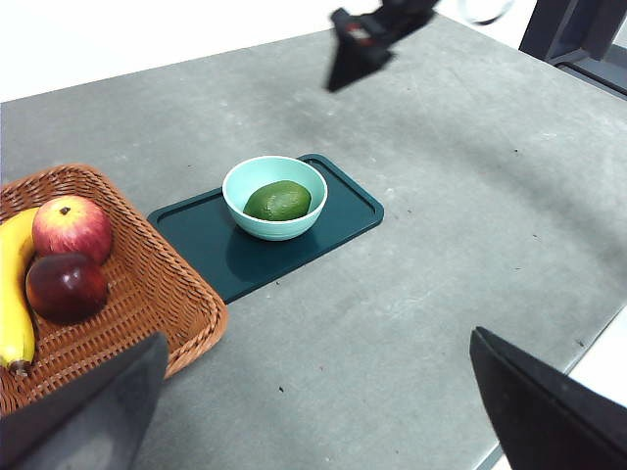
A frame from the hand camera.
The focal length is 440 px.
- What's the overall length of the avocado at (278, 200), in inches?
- Estimated 3 in.
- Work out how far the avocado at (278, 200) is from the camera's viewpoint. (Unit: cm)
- Close to 51 cm.
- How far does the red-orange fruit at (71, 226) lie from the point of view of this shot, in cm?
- It's 42 cm away.
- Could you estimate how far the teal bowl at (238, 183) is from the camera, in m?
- It's roughly 0.53 m from the lens.
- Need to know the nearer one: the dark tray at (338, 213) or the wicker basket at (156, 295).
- The wicker basket, by the look of it.
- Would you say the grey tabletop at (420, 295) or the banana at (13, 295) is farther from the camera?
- The grey tabletop.
